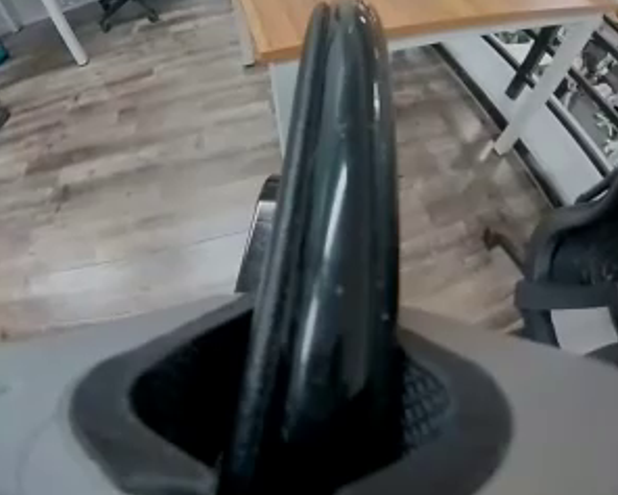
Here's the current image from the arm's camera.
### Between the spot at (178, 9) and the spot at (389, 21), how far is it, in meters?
About 1.968 meters

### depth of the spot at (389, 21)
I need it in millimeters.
About 420 millimeters

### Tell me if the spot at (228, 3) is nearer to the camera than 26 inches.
No

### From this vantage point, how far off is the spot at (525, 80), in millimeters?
About 1106 millimeters

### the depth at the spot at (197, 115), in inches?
About 50.5 inches

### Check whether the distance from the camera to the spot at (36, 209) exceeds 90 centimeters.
Yes

